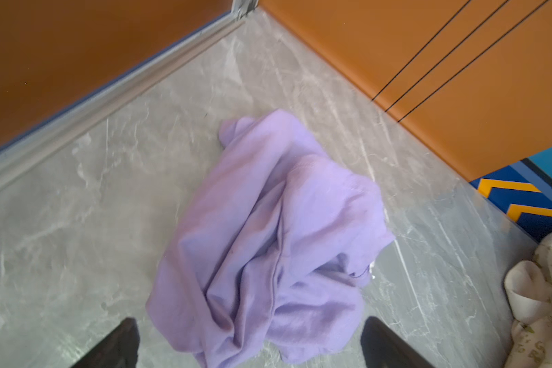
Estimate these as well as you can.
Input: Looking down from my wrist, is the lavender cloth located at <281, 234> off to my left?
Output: no
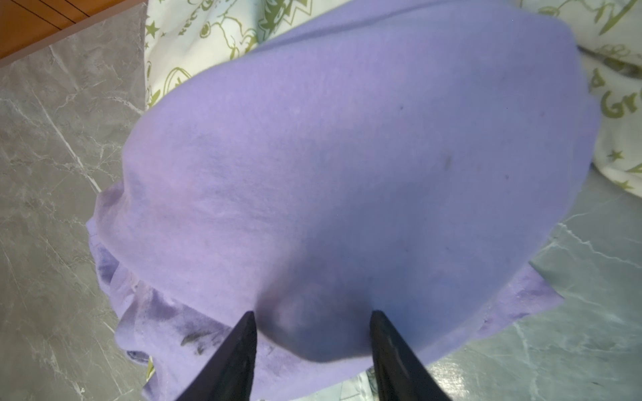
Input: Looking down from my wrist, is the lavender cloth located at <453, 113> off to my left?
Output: no
